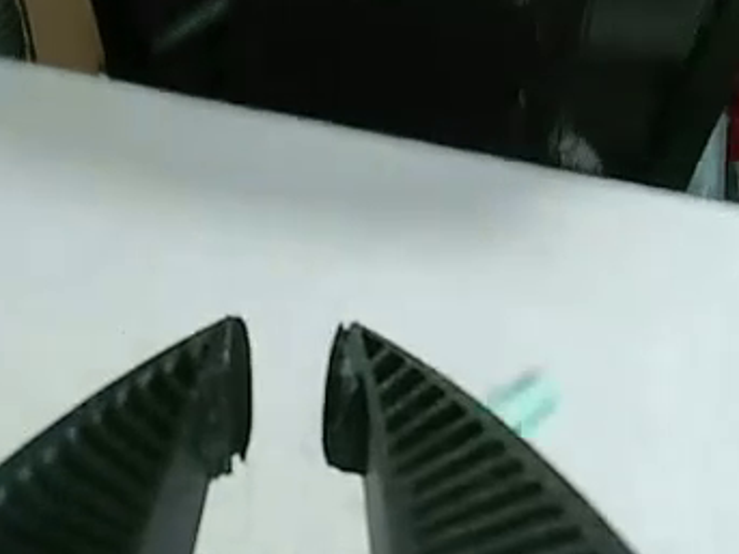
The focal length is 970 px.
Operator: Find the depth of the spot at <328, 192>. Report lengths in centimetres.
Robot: approximately 51.5 cm
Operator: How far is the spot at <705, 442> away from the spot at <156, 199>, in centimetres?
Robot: approximately 28.2 cm
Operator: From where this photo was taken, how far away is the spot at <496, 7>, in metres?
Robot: approximately 0.561 m
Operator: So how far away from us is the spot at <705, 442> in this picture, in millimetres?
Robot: approximately 407 mm
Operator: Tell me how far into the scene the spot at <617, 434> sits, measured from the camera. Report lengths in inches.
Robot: approximately 16.0 in
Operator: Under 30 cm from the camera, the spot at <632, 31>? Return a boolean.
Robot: false
